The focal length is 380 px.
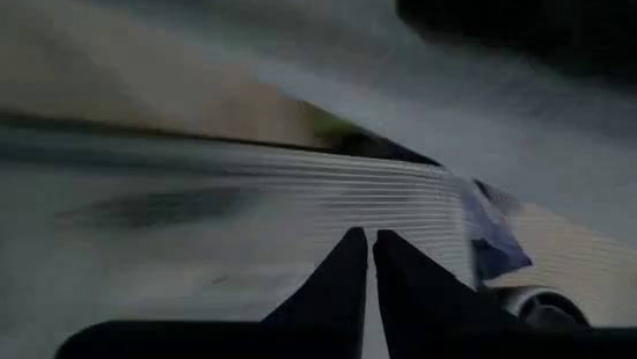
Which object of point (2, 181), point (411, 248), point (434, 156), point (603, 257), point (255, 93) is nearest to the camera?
point (411, 248)

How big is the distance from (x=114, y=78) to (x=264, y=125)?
0.221 feet

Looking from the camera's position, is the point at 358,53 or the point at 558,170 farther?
the point at 558,170

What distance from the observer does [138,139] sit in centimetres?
16.3

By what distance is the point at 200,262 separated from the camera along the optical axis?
0.165 metres

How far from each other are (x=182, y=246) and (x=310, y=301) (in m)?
0.114

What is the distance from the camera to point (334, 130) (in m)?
0.206

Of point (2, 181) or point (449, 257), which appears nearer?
point (2, 181)

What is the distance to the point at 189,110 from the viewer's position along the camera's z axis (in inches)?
6.85

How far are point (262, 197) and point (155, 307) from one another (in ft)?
0.211

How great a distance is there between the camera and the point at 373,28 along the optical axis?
0.733 feet

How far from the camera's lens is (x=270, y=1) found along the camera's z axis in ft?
0.651

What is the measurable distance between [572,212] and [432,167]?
0.137m

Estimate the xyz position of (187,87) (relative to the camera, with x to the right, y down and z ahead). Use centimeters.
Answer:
(-6.0, -4.2, 17.5)

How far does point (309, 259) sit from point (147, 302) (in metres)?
0.074

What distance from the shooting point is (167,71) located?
172 millimetres

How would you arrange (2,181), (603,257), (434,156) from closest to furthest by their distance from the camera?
(2,181) → (434,156) → (603,257)

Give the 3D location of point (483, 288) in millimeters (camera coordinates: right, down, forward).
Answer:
(104, 69, 230)

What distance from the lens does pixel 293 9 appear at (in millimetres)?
204

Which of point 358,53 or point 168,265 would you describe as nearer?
point 168,265

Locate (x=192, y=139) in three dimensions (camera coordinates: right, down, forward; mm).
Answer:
(-57, -18, 173)

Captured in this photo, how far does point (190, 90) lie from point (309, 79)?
62 mm

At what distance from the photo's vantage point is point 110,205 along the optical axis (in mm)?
154
